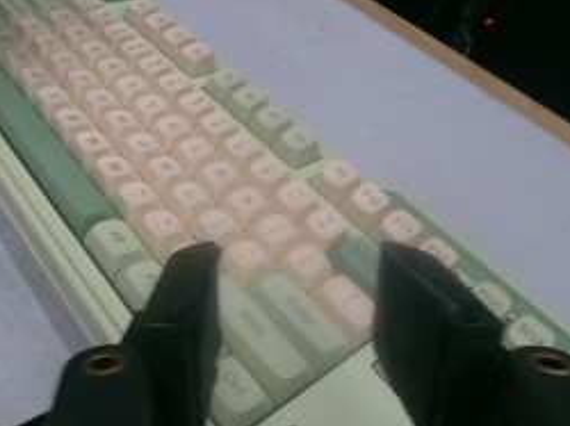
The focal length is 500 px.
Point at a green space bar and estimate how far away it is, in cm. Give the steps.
Pixel: (83, 206)
Endpoints: (21, 160), (54, 135)
Span in pixels = √((54 - 21)² + (160 - 135)²) = 41 px
True span ≈ 1.7 cm
Depth = focal length · true span / span in pixels = 500 · 1.7 / 41 = 20.7 cm
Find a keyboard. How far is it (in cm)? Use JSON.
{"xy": [140, 153], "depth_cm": 21.5}
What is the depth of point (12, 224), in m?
0.21
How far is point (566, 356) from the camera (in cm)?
7.2
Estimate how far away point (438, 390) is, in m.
0.08
